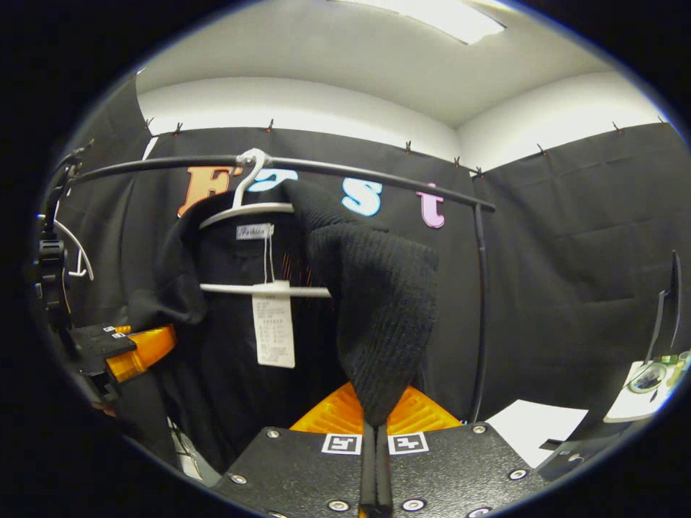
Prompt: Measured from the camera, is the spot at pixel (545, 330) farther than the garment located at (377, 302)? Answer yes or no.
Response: yes

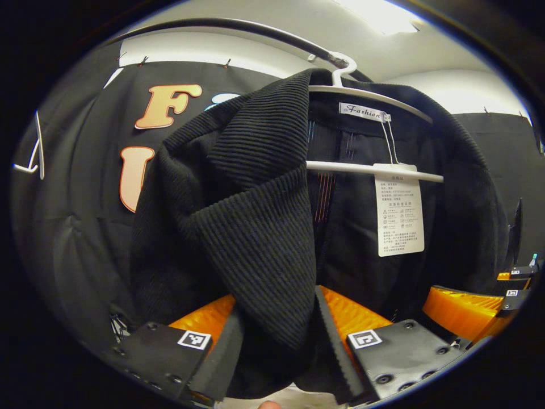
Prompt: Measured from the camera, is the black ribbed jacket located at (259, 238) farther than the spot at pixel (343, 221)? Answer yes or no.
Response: no

